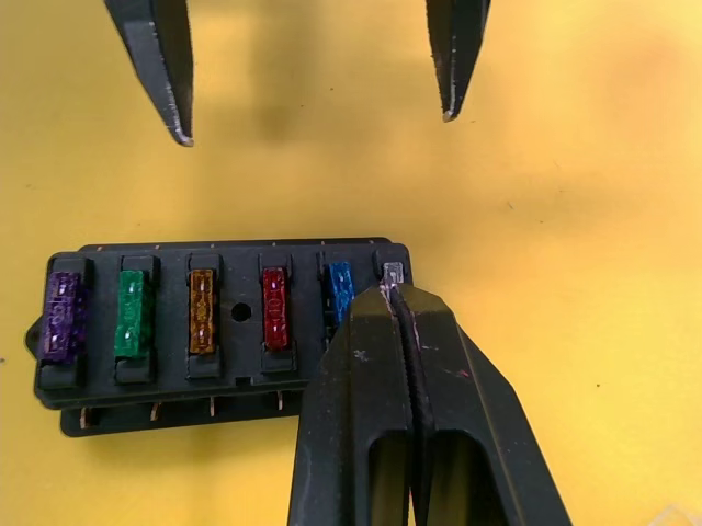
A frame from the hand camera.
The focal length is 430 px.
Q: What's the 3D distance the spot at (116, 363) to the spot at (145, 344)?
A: Around 0.8 cm.
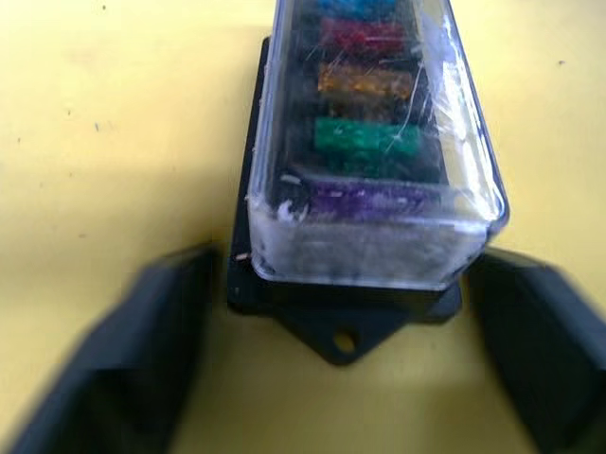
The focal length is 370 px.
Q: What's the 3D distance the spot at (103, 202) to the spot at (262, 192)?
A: Around 6.5 cm.
